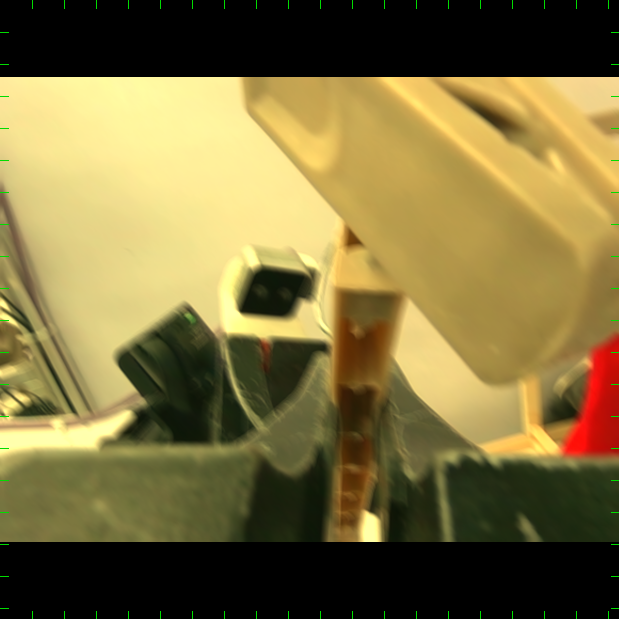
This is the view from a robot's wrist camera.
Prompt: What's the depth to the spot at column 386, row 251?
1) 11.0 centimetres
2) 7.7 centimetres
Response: 2)

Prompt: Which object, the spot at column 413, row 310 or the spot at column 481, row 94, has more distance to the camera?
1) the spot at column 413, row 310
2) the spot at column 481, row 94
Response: 1)

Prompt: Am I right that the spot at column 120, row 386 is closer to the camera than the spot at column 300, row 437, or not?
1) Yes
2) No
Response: 2)

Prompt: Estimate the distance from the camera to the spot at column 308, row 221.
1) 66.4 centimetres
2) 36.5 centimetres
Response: 1)

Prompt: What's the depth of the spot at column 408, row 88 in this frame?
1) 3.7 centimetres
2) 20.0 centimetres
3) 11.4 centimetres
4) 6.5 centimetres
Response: 4)

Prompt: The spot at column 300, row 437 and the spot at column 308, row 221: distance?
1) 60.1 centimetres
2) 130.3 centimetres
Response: 1)

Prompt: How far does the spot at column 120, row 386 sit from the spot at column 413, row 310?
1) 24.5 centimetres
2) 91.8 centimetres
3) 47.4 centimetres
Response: 3)

